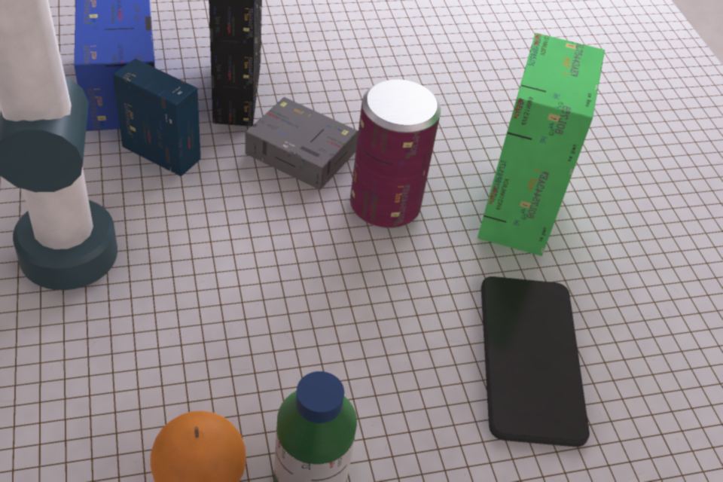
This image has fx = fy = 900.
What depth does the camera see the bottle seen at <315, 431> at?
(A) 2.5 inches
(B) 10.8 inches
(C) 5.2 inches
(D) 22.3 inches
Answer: D
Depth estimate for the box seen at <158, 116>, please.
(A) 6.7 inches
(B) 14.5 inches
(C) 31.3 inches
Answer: C
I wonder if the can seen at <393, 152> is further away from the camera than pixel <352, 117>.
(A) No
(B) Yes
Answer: A
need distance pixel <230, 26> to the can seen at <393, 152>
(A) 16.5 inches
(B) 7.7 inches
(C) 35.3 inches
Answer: B
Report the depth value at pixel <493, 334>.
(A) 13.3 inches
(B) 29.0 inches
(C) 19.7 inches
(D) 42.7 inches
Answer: B
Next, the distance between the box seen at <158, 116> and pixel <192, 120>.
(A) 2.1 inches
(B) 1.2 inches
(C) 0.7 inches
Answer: B
